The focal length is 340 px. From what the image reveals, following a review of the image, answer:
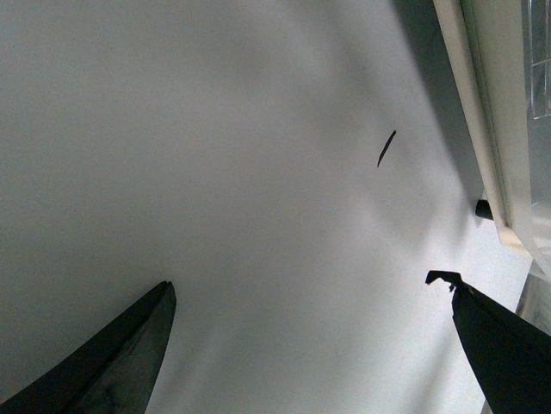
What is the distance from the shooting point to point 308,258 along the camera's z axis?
145 millimetres

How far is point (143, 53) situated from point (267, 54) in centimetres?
4.0

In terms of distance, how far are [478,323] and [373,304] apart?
11.8 cm

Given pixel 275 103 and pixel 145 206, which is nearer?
pixel 145 206

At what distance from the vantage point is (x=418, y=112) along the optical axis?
0.611ft

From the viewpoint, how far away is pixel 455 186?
0.845 feet

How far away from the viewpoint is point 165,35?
0.274 feet

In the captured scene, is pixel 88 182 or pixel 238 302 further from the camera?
pixel 238 302

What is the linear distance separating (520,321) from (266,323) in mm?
84

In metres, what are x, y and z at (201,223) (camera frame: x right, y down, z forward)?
(-0.022, 0.004, 0.103)

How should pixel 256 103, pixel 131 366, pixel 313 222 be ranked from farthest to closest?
1. pixel 313 222
2. pixel 256 103
3. pixel 131 366

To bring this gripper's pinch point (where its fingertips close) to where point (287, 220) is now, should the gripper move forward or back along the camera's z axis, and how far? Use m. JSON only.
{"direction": "forward", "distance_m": 0.029}

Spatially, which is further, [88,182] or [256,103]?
[256,103]

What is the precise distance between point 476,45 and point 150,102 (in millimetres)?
124

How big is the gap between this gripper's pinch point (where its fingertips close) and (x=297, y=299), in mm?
47

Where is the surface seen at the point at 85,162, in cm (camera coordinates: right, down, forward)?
(-4.3, -1.1, 7.8)

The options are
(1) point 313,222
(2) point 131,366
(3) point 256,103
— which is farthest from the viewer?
(1) point 313,222

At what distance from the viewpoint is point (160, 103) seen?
0.087m

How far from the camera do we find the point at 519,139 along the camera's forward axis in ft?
0.539

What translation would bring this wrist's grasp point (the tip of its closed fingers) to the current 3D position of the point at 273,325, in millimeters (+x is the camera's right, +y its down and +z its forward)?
(-10, 24, 37)

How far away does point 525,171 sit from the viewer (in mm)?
184

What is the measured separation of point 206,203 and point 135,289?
0.031m

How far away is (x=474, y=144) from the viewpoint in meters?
0.185

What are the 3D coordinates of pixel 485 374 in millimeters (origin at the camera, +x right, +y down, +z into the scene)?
(52, 40, 84)

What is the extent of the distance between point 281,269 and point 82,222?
0.075 m

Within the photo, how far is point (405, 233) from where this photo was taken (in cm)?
21.1

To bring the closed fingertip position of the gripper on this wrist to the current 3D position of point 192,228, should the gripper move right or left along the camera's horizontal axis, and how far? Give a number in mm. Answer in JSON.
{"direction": "left", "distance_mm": 33}
